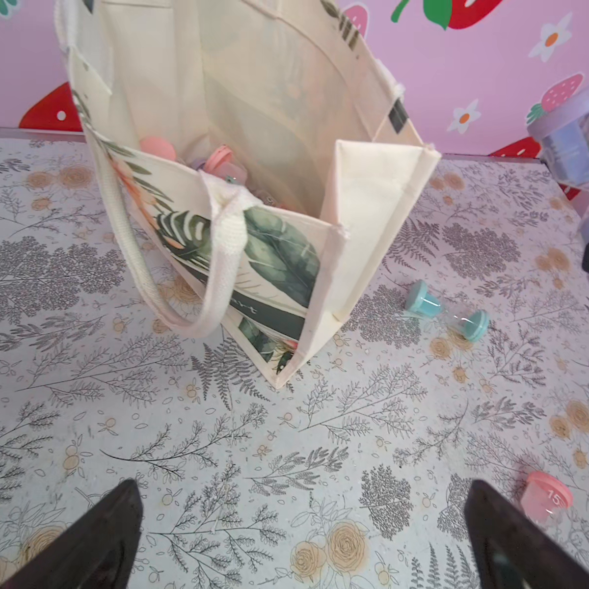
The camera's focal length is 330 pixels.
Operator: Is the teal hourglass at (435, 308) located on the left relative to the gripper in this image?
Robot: No.
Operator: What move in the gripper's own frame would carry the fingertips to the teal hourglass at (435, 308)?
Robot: Right: 16.6 cm, down: 10.9 cm, forward: 31.5 cm.
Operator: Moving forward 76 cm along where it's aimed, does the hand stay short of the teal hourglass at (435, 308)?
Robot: No.
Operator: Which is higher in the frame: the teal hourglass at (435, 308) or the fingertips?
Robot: The teal hourglass at (435, 308).
